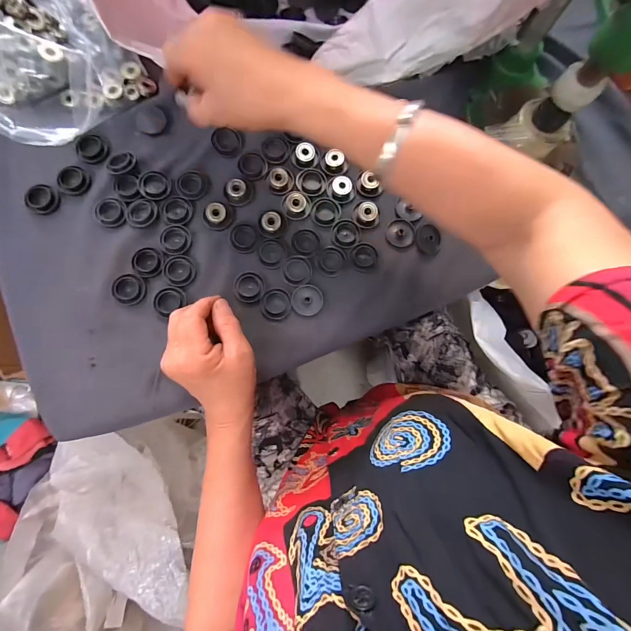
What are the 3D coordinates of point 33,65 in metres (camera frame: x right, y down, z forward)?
(-0.306, -0.270, 0.354)

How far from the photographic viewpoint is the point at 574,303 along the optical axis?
7.35 inches

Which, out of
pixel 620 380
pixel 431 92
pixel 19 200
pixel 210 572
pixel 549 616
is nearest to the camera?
pixel 549 616

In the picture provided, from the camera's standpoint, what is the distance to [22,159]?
36.6 centimetres

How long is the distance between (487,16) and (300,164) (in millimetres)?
247

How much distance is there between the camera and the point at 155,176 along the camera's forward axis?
366mm

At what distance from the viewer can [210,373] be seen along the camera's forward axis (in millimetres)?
277

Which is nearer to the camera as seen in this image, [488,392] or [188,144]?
[188,144]

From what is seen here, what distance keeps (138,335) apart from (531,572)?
0.355 meters

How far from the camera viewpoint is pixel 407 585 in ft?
0.570

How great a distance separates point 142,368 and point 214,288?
11.0 cm

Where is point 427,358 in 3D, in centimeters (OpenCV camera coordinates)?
(15.2, 5.9, 44.4)

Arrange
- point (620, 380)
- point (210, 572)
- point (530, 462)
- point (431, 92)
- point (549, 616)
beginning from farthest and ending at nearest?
point (431, 92) → point (210, 572) → point (530, 462) → point (620, 380) → point (549, 616)

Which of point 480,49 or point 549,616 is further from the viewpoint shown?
point 480,49

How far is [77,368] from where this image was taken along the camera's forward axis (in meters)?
0.330

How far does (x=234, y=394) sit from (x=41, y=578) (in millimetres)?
461

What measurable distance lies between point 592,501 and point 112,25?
496 millimetres

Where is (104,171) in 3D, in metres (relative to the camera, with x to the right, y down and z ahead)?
(-0.237, -0.161, 0.365)

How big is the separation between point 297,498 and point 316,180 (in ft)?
1.134

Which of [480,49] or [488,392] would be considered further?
[488,392]

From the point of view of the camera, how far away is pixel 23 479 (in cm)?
64.4

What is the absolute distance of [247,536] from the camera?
0.304m

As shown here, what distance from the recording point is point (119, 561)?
41.4 centimetres
